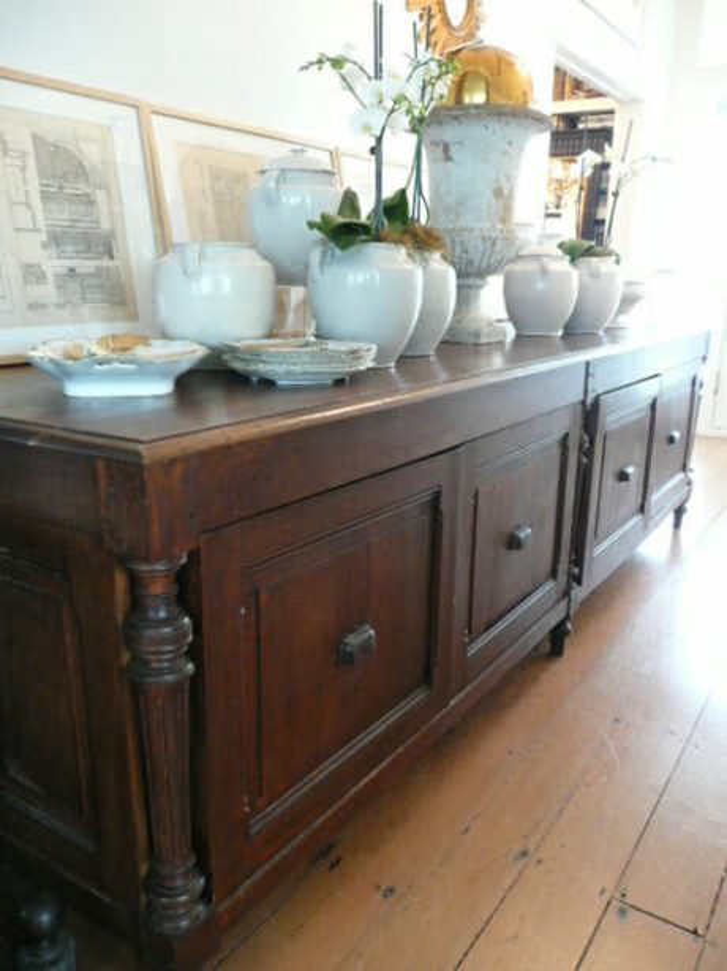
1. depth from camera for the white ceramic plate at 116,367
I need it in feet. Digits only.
5.4
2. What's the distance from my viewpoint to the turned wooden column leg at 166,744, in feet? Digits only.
5.1
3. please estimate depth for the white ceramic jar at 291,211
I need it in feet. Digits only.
6.9
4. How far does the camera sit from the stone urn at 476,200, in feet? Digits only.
8.5
